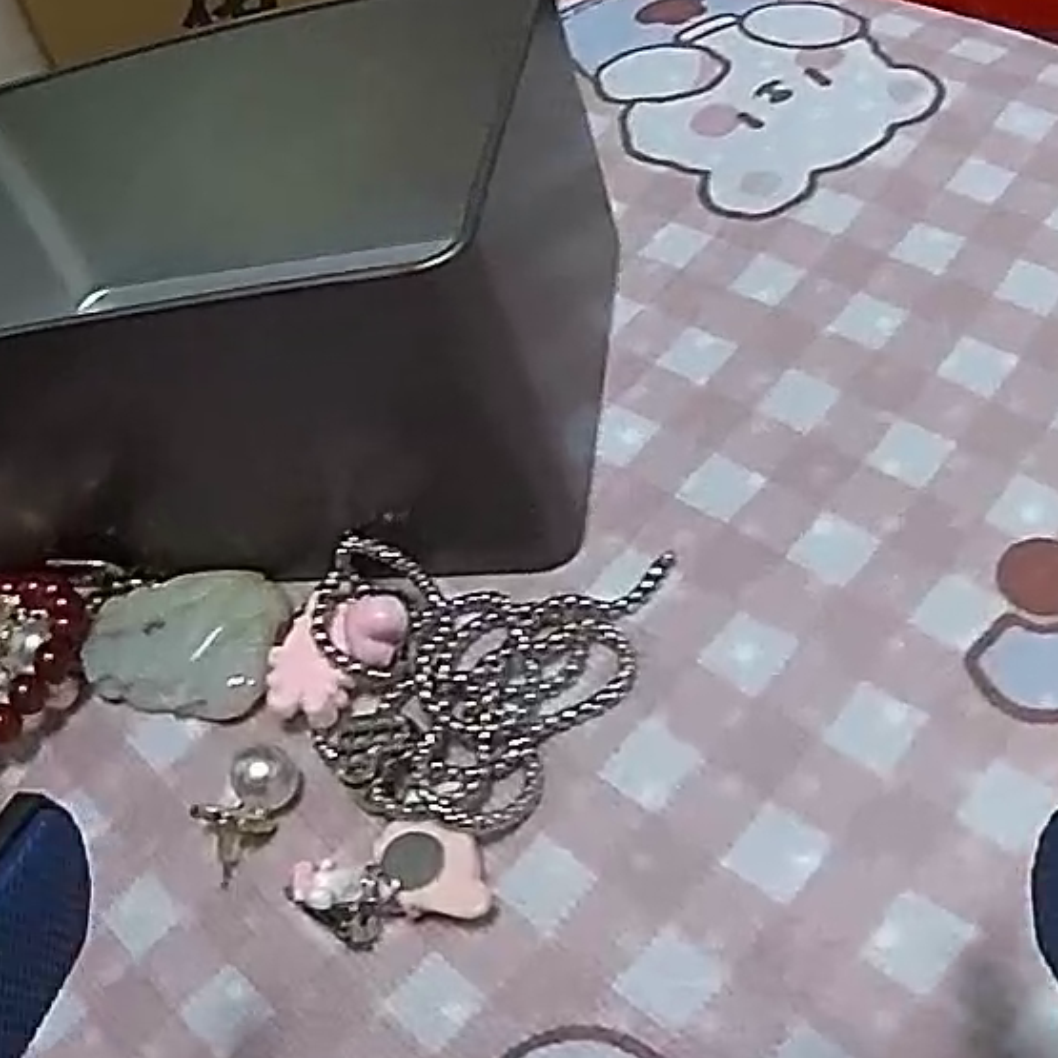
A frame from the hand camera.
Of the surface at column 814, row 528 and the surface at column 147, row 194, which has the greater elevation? surface at column 147, row 194
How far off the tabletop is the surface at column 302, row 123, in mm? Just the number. 38
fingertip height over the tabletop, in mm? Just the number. 40
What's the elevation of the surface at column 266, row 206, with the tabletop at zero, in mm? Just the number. 17
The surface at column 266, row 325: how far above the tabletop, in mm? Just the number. 60
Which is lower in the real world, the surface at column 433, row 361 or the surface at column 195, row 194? surface at column 195, row 194
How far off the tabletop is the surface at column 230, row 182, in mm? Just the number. 26
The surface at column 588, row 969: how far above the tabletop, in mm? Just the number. 0
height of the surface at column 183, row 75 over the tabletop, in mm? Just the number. 57
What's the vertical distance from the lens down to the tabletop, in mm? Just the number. 160
